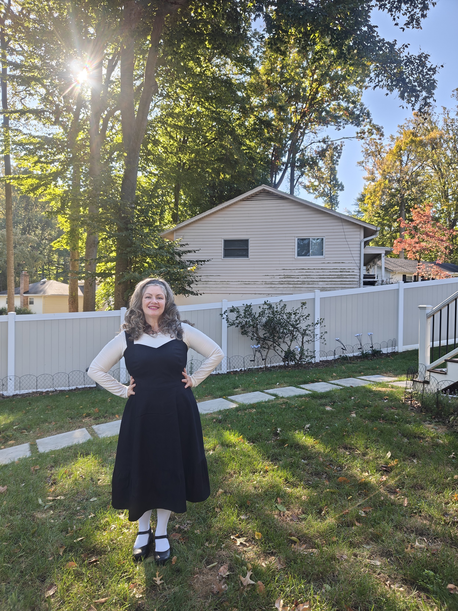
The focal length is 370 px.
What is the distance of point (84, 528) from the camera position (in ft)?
9.12

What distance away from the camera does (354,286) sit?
1426 cm

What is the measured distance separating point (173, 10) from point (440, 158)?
22565 mm

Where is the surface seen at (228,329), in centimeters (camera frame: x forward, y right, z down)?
(930, -2, 59)

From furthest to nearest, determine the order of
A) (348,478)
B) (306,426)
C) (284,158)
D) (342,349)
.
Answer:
(284,158) > (342,349) > (306,426) > (348,478)

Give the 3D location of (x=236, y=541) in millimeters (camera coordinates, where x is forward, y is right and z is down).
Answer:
(2611, 56, 1652)

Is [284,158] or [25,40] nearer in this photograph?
[25,40]

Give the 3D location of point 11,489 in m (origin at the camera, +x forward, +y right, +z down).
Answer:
(3.38, -1.97, 1.66)

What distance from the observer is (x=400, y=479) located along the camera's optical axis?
3.28 m

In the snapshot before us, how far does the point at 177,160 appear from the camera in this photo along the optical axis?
18.3 m

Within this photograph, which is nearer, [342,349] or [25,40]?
[342,349]

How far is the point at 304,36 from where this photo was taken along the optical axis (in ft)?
31.8

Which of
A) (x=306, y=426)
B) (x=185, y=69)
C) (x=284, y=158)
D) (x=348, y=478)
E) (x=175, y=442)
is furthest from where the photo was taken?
(x=284, y=158)

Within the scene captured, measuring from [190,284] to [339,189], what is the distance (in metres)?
23.8

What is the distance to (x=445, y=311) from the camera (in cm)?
977

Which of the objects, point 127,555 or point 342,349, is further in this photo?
point 342,349

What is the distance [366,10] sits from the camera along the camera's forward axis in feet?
29.4

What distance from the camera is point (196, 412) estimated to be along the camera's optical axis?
104 inches

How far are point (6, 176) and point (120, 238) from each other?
696cm

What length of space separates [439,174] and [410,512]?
29121 mm

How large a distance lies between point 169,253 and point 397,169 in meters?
25.0

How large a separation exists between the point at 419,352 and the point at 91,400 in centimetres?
584

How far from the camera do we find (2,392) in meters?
7.87
